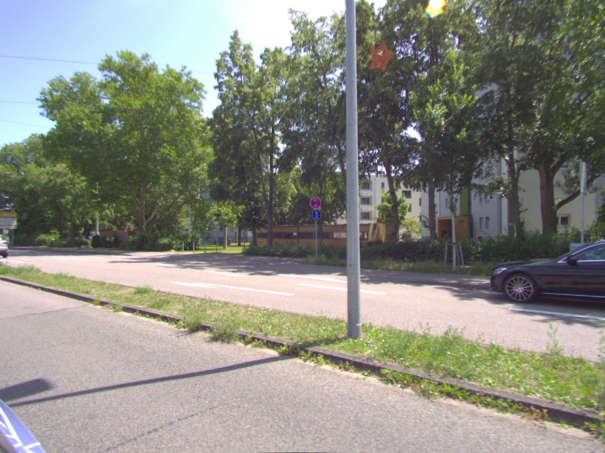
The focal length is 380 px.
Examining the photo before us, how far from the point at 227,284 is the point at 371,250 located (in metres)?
11.9

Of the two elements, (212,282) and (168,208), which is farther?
(168,208)

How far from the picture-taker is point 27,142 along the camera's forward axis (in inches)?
2227

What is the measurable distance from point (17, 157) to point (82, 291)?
59.1 meters

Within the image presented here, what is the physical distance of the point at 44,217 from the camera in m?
57.1

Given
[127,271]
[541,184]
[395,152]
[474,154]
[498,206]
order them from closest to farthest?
[474,154] < [127,271] < [395,152] < [541,184] < [498,206]

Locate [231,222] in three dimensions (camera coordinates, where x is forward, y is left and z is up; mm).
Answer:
(39107, 7294, 394)

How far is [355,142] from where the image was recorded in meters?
4.83

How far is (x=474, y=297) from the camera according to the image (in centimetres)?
914

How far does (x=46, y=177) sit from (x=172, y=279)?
162 feet

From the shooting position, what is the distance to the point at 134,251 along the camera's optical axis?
3802cm

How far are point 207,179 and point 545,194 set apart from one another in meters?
31.1

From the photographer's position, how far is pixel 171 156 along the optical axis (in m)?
34.6

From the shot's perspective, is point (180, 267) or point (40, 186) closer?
point (180, 267)

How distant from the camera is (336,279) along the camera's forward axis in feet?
44.5

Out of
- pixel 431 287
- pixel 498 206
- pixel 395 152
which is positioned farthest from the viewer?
pixel 498 206

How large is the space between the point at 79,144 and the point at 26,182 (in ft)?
81.5

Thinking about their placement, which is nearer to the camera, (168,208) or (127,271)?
(127,271)

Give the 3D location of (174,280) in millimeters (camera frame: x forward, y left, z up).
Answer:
(12899, 4384, -1811)

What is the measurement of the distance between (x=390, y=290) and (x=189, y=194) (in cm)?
4003

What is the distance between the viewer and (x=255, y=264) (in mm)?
21613

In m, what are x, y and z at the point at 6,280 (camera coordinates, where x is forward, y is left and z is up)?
(12.19, 9.57, -1.71)

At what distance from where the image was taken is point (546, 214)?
2946cm
